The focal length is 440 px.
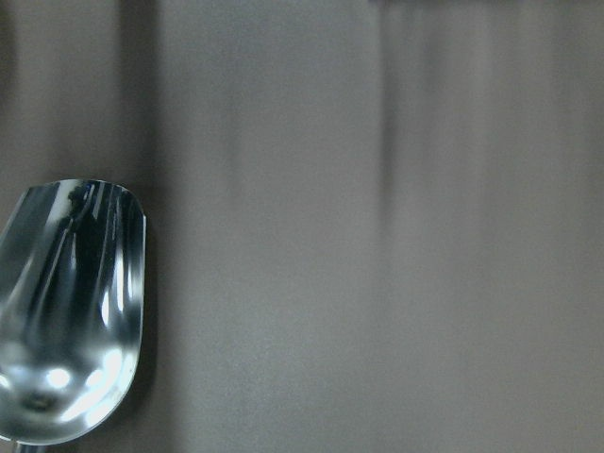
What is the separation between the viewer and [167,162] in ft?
0.902

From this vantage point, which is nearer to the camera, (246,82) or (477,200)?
(246,82)

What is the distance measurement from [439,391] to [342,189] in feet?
0.524

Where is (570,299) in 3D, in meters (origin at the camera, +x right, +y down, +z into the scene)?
(0.191, 0.053, 0.312)

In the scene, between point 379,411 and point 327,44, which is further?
point 379,411

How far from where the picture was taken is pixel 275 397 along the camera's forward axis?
0.298m

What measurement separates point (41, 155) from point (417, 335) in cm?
27.0

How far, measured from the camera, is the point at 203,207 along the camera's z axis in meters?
0.280

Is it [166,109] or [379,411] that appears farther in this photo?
[379,411]

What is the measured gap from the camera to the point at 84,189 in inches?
10.20

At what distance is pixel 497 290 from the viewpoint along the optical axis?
0.306 m

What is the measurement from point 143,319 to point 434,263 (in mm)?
197

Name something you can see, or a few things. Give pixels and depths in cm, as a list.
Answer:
- steel scoop (71,312): 25.5 cm

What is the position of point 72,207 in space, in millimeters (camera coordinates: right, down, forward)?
(-135, -10, 255)

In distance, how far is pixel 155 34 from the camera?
0.266 meters

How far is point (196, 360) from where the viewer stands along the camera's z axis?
29.0 cm

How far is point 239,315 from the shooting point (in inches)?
11.40

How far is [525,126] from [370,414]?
22.5 cm
